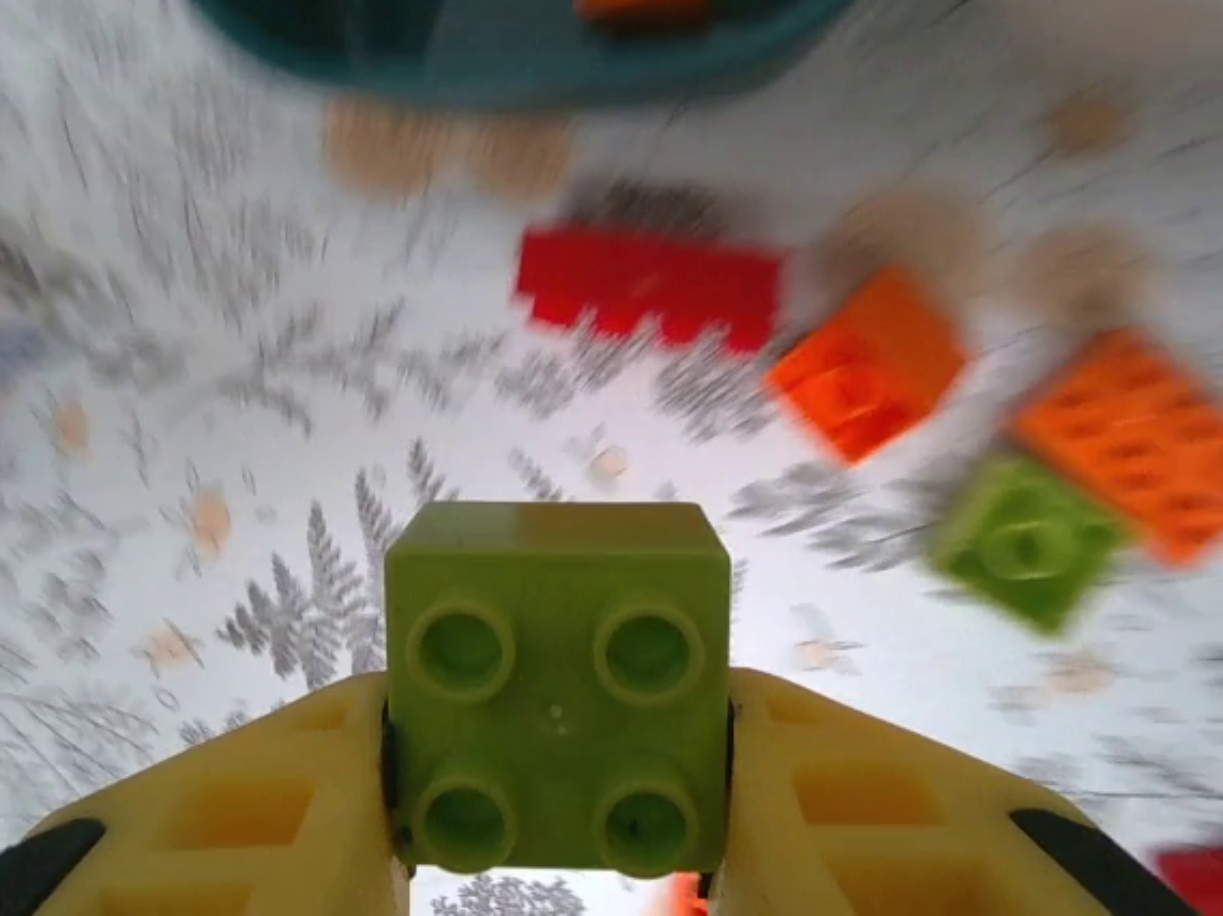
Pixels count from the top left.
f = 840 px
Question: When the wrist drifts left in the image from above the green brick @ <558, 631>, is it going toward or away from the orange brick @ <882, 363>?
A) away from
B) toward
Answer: A)

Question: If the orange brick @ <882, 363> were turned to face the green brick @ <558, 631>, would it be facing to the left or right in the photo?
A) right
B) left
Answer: B)

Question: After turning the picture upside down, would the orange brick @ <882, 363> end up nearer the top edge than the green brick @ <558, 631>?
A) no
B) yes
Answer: A)

